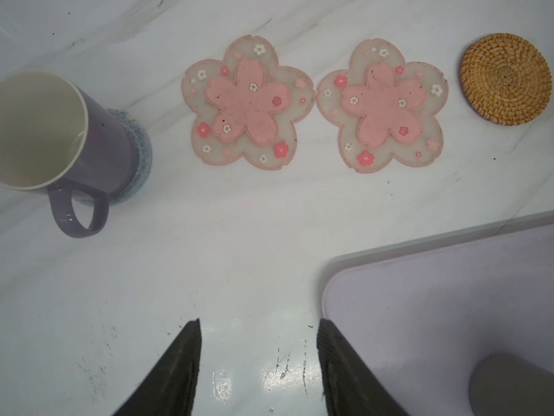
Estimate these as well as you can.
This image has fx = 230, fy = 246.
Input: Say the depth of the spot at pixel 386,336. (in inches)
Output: Approximately 9.9 in.
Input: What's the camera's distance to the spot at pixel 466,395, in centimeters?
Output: It's roughly 25.4 cm from the lens.
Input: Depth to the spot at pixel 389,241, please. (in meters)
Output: Around 0.264 m.
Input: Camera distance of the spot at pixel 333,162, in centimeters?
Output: About 26.8 cm from the camera.
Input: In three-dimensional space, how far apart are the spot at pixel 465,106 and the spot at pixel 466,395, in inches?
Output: Just about 11.5 in.
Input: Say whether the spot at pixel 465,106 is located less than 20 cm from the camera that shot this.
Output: no
